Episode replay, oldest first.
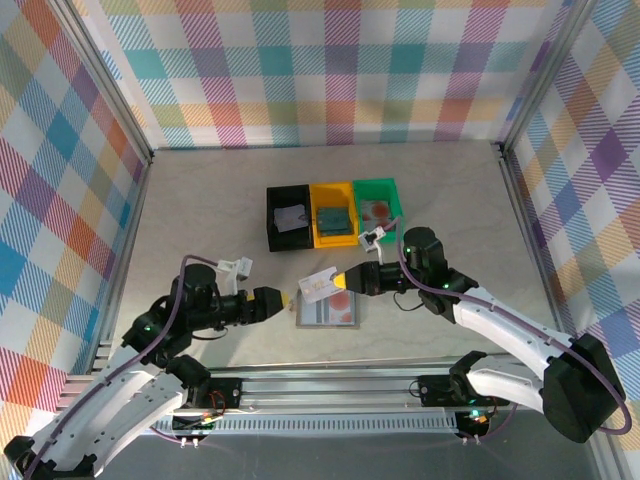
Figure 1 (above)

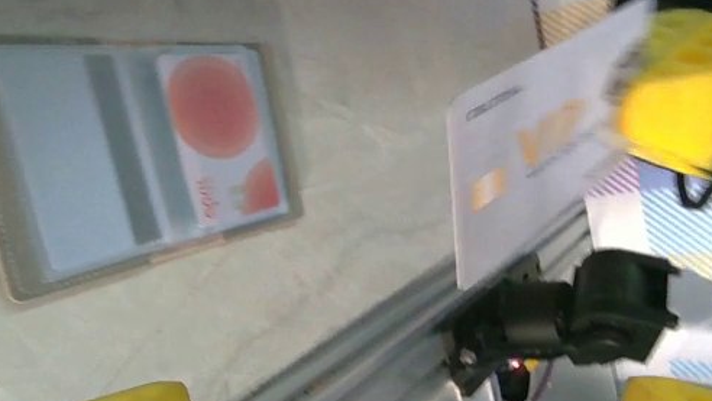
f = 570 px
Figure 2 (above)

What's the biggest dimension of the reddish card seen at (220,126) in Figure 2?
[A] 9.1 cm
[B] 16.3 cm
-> A
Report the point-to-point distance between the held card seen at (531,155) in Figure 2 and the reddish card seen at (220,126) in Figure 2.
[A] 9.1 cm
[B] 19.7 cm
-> B
